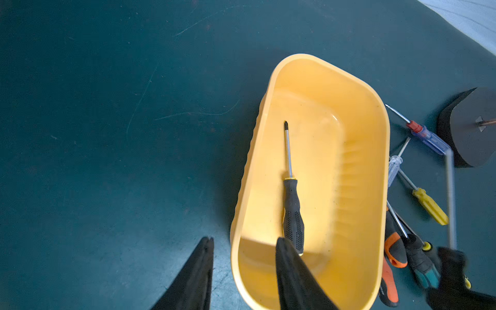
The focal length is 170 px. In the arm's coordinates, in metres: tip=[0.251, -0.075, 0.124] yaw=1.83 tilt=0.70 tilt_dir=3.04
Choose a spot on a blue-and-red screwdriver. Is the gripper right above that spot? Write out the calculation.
Blue-and-red screwdriver: pixel (429, 140)
Where the gripper would land: (218, 215)
Offset right in the image ≈ 0.367 m
Offset up in the image ≈ 0.103 m
Image right, in the arm's axes = (cos(yaw), sin(yaw)) = (cos(1.83), sin(1.83)) = (-0.256, 0.967)
Image up, in the arm's axes = (-sin(yaw), cos(yaw)) = (-0.967, -0.256)
Move = offset right × image right + offset up × image up = 0.367 × (-0.256, 0.967) + 0.103 × (-0.967, -0.256) = (-0.194, 0.329) m
Goal = tip + move = (0.251, -0.075) + (-0.194, 0.329) = (0.057, 0.254) m
Distance to move = √((-0.194)² + 0.329²) = 0.382 m
Lined up (within 0.02 m)? 0.382 ≥ 0.02, so no
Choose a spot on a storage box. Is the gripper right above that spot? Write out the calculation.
Storage box: pixel (349, 160)
Where the gripper would land: (218, 215)
Offset right in the image ≈ 0.176 m
Offset up in the image ≈ 0.063 m
Image right, in the arm's axes = (cos(yaw), sin(yaw)) = (cos(1.83), sin(1.83)) = (-0.256, 0.967)
Image up, in the arm's axes = (-sin(yaw), cos(yaw)) = (-0.967, -0.256)
Move = offset right × image right + offset up × image up = 0.176 × (-0.256, 0.967) + 0.063 × (-0.967, -0.256) = (-0.106, 0.154) m
Goal = tip + move = (0.251, -0.075) + (-0.106, 0.154) = (0.145, 0.079) m
Distance to move = √((-0.106)² + 0.154²) = 0.187 m
Lined up (within 0.02 m)? 0.187 ≥ 0.02, so no
